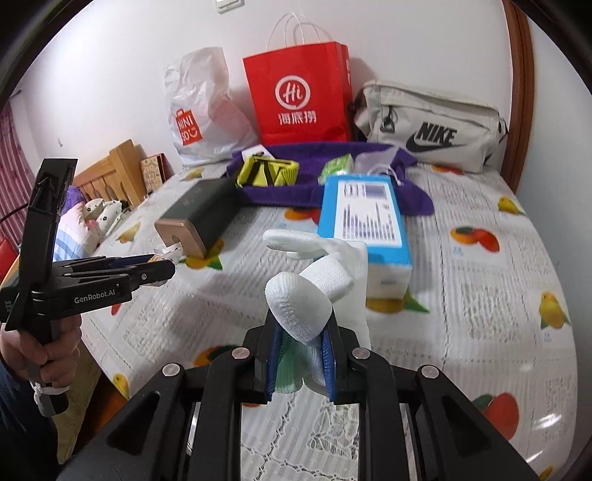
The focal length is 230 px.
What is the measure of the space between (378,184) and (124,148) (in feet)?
3.528

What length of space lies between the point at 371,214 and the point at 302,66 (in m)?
0.403

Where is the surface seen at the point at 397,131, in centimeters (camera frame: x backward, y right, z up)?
(-40.9, 20.6, 25.7)

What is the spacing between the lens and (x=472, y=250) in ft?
0.794

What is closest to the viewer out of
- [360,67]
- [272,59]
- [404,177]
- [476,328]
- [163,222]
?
[476,328]

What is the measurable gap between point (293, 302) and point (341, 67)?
52.1 cm

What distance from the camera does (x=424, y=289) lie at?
8.65 inches

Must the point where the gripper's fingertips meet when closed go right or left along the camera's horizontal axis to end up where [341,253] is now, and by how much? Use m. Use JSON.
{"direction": "right", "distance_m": 0.026}

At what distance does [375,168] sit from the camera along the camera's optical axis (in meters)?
0.306

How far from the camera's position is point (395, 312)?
0.207 m

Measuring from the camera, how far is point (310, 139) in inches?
19.90

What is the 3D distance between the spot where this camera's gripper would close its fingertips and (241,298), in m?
0.133

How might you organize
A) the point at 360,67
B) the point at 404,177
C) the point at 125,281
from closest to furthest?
the point at 125,281 → the point at 404,177 → the point at 360,67

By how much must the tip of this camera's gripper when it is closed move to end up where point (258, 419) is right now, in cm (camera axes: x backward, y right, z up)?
(-2.2, -3.7, -10.5)

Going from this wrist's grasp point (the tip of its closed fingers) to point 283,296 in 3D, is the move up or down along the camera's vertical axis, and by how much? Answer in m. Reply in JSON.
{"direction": "up", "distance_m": 0.020}

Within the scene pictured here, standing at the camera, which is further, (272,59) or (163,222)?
(272,59)

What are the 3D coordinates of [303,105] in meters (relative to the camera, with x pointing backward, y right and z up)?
(-0.449, 0.005, 0.336)

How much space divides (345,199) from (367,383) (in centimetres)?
21.7

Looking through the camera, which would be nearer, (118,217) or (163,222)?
(163,222)

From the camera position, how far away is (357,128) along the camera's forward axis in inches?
19.77

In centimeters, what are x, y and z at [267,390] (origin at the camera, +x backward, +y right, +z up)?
(-6.4, -1.1, -4.5)

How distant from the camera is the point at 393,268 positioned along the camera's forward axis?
0.608 ft

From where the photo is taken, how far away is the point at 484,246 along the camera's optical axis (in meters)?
0.242

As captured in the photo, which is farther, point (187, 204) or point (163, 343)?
point (187, 204)

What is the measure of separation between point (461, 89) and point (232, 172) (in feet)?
2.051

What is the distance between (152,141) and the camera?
0.759 m
